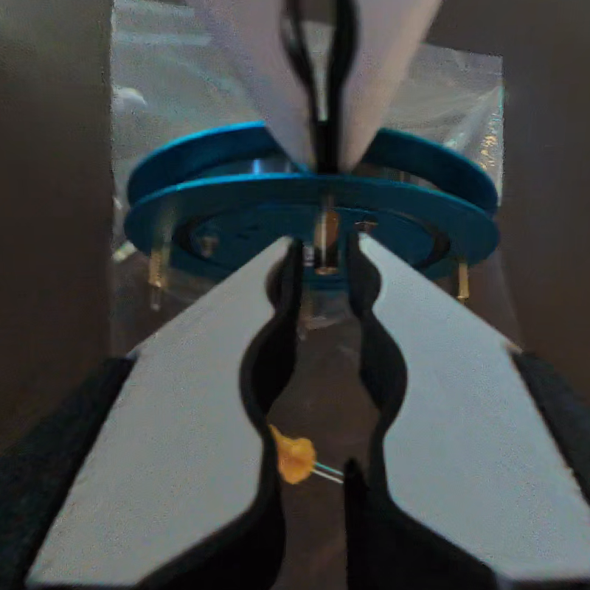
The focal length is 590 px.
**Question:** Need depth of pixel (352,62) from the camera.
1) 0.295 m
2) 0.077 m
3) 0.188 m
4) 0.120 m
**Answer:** 4)

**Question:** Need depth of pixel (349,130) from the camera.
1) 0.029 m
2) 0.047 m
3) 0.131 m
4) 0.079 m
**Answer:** 3)

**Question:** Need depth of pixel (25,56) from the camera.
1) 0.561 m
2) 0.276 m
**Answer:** 2)

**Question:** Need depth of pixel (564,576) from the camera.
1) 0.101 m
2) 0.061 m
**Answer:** 2)

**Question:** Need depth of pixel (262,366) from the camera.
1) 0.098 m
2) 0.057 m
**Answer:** 1)

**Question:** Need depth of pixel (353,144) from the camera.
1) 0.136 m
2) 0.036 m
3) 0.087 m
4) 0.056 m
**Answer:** 1)

